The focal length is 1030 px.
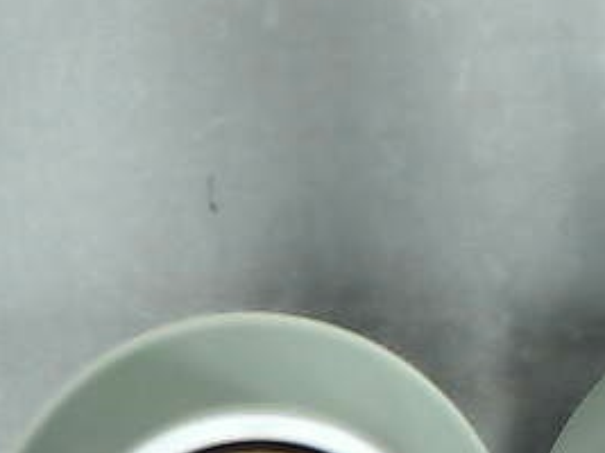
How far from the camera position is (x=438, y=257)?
43.3cm

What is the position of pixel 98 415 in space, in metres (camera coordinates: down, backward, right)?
(0.024, -0.131, -0.026)

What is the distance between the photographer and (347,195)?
1.446 feet

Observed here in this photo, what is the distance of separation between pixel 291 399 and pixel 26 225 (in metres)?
0.33

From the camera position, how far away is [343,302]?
0.43m

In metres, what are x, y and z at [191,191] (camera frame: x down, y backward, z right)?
(-0.015, -0.441, -0.048)

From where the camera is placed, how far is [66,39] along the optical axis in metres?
0.46

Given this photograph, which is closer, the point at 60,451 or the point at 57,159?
the point at 60,451

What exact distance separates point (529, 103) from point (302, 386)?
34.4cm

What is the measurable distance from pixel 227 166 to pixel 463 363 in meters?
0.13

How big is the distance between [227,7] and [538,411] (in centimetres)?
22.1

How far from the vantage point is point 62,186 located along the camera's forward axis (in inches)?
17.35

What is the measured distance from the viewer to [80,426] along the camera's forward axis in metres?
0.13

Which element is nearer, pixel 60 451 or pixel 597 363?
pixel 60 451

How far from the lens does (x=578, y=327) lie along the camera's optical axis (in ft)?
1.40

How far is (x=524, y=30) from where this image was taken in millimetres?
462

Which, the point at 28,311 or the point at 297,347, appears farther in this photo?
the point at 28,311

